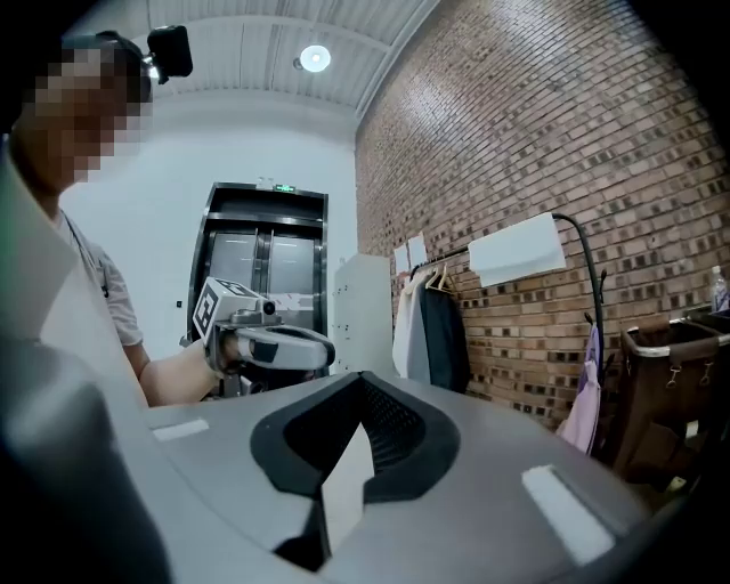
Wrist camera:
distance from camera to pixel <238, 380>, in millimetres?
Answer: about 170 millimetres
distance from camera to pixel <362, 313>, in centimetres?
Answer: about 173 centimetres
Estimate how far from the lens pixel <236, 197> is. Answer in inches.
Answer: about 90 inches
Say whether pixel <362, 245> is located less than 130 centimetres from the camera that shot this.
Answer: no
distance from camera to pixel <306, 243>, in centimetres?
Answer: about 277 centimetres
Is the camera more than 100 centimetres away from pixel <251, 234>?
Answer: yes
